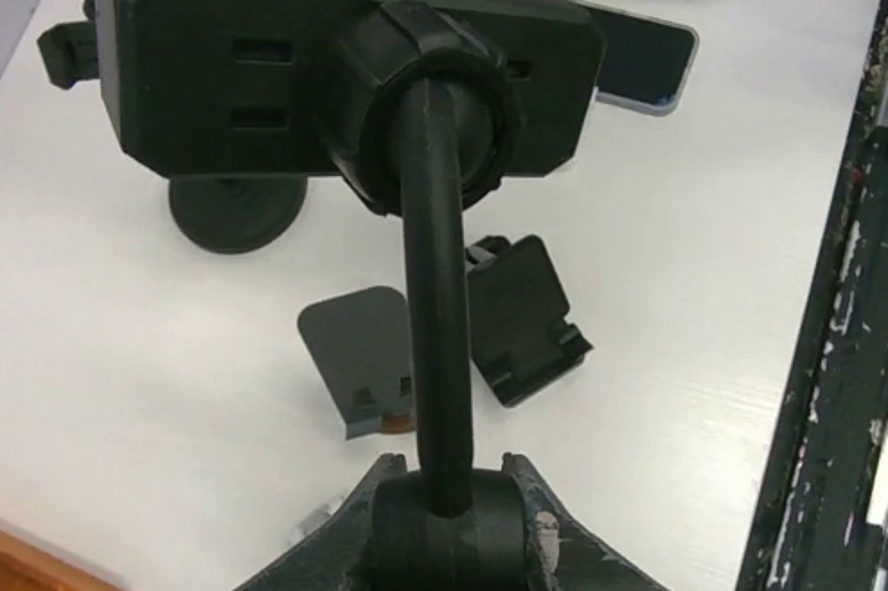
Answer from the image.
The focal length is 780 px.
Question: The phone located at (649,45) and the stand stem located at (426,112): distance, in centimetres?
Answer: 54.6

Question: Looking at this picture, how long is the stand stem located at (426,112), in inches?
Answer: 2.4

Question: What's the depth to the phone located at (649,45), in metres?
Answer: 0.587

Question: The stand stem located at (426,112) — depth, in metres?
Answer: 0.107

